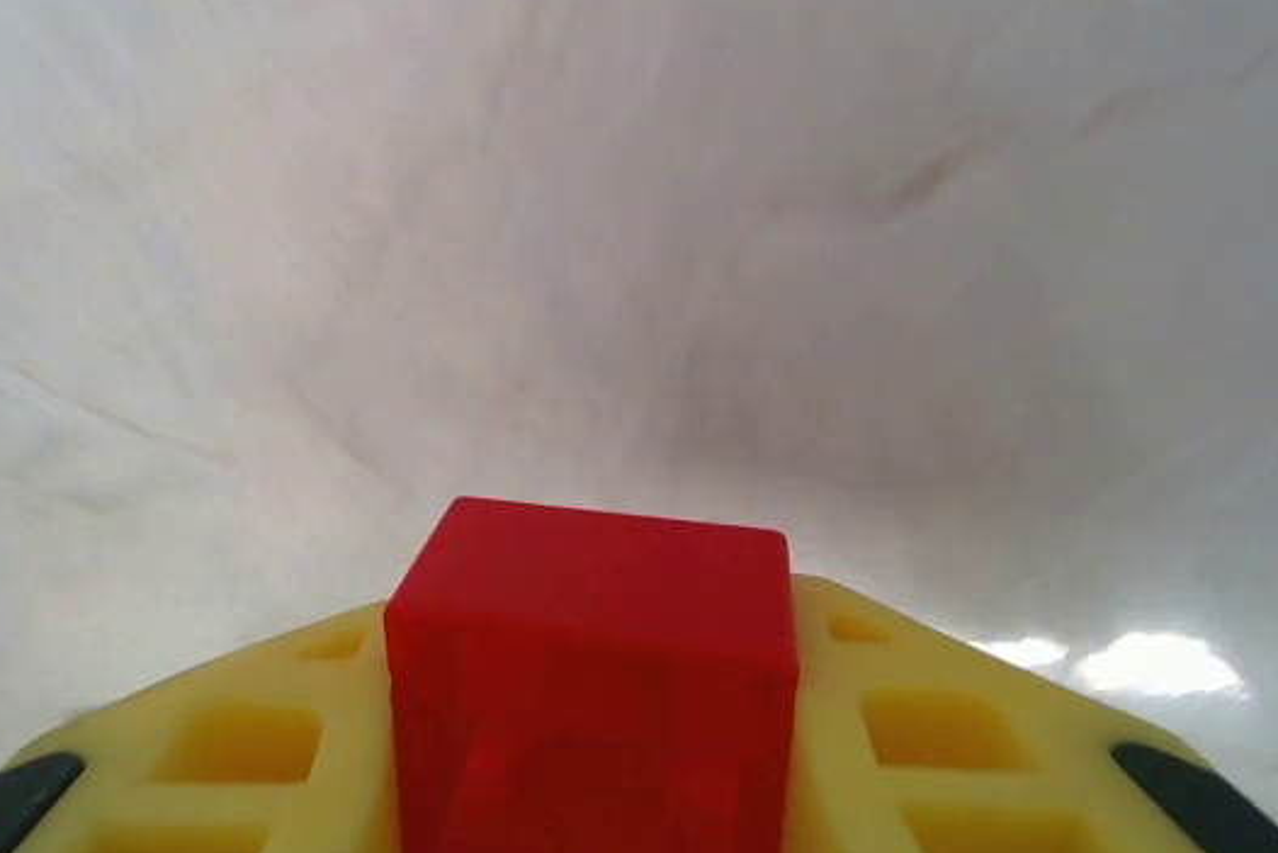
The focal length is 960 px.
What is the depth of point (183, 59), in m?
0.15
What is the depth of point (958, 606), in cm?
12.0
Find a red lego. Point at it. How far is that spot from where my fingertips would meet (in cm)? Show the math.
Where the fingertips would meet: at (587, 645), depth: about 9.3 cm
Red lego: at (596, 664), depth: about 7.0 cm
Forward = object depth - fingertip depth = 7.0 - 9.3 = -2.3 cm
Right of the fingertips: about 0.0 cm
Down from the fingertips: about -0.7 cm
Distance = sqrt(forward^2 + right^2 + down^2) = sqrt((-2.3)^2 + 0.0^2 + (-0.7)^2) = 2.4 cm
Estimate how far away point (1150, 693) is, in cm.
11.4
